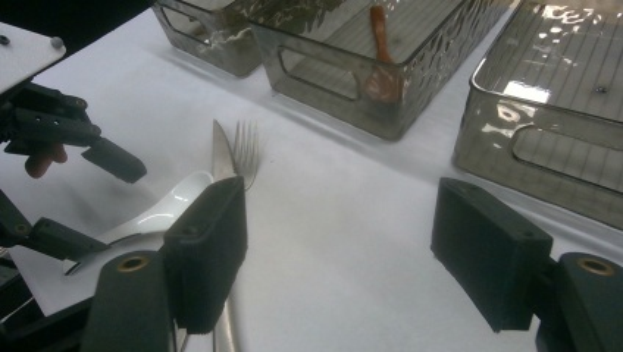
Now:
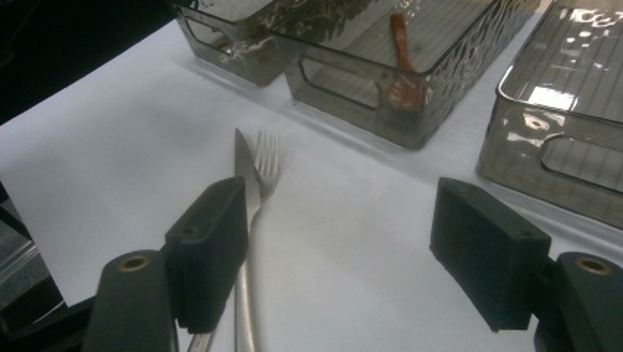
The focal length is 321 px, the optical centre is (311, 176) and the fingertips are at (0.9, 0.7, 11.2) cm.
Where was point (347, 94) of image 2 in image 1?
[326, 86]
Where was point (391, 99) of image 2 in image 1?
[370, 90]
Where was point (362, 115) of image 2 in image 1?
[341, 106]
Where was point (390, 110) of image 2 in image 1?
[368, 102]
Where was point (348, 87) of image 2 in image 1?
[328, 78]
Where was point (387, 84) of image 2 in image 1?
[365, 75]
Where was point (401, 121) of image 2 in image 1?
[380, 112]
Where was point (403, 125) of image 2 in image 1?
[381, 116]
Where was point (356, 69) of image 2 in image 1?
[335, 60]
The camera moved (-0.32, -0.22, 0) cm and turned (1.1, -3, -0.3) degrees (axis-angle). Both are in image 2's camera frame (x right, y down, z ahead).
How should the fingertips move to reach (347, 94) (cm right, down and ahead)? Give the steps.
Match in image 1: (326, 86)
Lens distortion: small
With the camera's turn undone = (326, 86) rotated by (-1.1, 3, 0.3) degrees = (343, 92)
Parallax in x = 343 - 347 = -4 px, too small to triangulate
Estimated depth ≈ 31.1 cm
Right of the camera = (x - centre x) * depth / focal length = (347 - 311) * 31.1 / 321 = 3.5 cm
Down from the camera = (y - centre y) * depth / focal length = (94 - 176) * 31.1 / 321 = -7.9 cm
Offset = (right, down, depth) - fingertips = (3.5, -7.9, 31.1) - (0.9, 0.7, 11.2) = (2.6, -8.6, 19.9) cm
Between the fingers? no
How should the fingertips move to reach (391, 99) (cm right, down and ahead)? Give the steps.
Match in image 1: (370, 90)
Lens distortion: small
With the camera's turn undone = (370, 90) rotated by (-1.1, 3, 0.3) degrees = (388, 96)
Parallax in x = 388 - 391 = -3 px, too small to triangulate
Estimated depth ≈ 23.8 cm
Right of the camera = (x - centre x) * depth / focal length = (391 - 311) * 23.8 / 321 = 5.9 cm
Down from the camera = (y - centre y) * depth / focal length = (99 - 176) * 23.8 / 321 = -5.7 cm
Offset = (right, down, depth) - fingertips = (5.9, -5.7, 23.8) - (0.9, 0.7, 11.2) = (5.0, -6.4, 12.6) cm
Between the fingers? no
